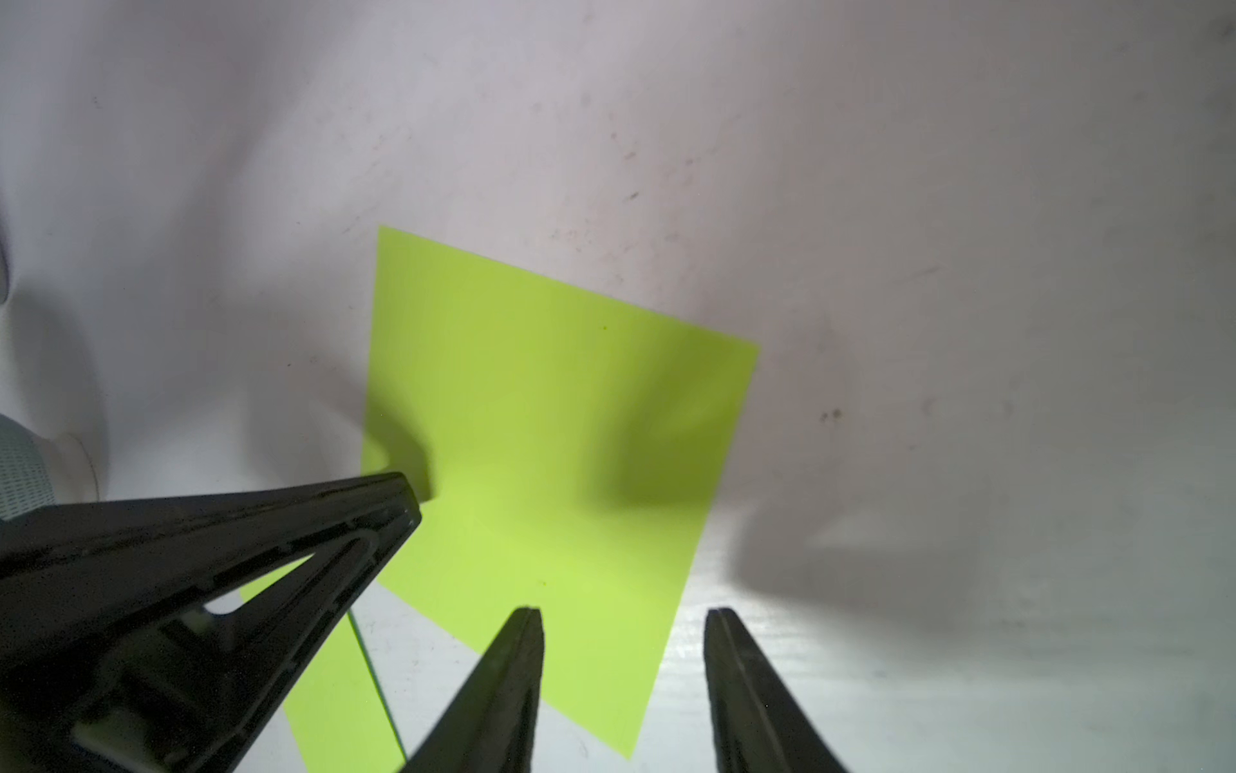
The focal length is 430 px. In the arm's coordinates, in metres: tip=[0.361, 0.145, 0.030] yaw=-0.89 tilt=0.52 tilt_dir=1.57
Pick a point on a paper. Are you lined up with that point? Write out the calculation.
Paper: pixel (568, 400)
Going straight down, the gripper lands at: (656, 575)
Offset right in the picture ≈ -0.024 m
Offset up in the picture ≈ 0.042 m
Picture right, in the arm's axes = (cos(yaw), sin(yaw)) = (cos(-0.89), sin(-0.89)) = (0.629, -0.777)
Picture up, in the arm's axes = (-sin(yaw), cos(yaw)) = (0.777, 0.629)
Move = offset right * picture right + offset up * picture up = -0.024 * (0.629, -0.777) + 0.042 * (0.777, 0.629) = (0.018, 0.045) m
New position = tip + move = (0.361, 0.145) + (0.018, 0.045) = (0.379, 0.190) m
Distance to move = sqrt(0.018^2 + 0.045^2) = 0.048 m
Lined up (within 0.02 m)? 0.048 >= 0.02, so no
